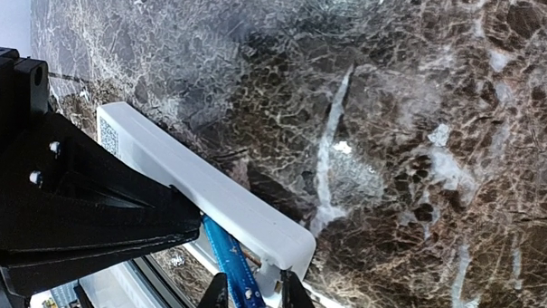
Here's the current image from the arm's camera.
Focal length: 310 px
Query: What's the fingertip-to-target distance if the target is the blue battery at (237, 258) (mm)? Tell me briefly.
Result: My estimate: 14 millimetres.
